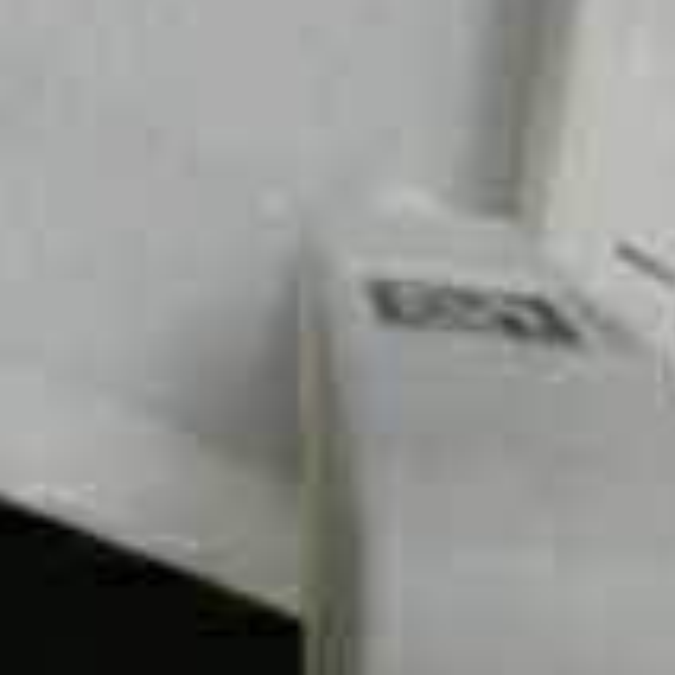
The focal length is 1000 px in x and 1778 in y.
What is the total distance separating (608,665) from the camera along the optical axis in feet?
0.222

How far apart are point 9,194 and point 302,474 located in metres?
0.057

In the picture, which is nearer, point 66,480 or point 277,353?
point 66,480

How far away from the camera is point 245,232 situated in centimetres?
18.0

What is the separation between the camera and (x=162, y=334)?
181 mm

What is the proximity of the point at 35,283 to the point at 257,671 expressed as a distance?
56 mm

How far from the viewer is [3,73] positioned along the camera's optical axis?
6.89 inches

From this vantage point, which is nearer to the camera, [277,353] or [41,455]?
[41,455]

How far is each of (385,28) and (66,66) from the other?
5.4cm

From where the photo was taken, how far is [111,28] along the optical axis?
0.176m

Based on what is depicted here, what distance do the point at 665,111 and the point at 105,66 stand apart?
93 millimetres

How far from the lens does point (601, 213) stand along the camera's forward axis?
0.520 feet

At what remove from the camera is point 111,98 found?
17.7 centimetres

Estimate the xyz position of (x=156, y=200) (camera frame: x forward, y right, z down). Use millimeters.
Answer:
(179, -31, -13)

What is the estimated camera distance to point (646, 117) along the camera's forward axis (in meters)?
0.157

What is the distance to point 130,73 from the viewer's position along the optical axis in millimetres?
176

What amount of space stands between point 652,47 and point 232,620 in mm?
94

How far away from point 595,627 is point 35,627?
0.140 m

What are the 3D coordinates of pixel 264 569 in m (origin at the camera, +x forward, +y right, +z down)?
(0.158, -0.011, 0.021)

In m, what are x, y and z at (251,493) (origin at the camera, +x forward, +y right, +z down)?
(0.172, -0.015, 0.015)
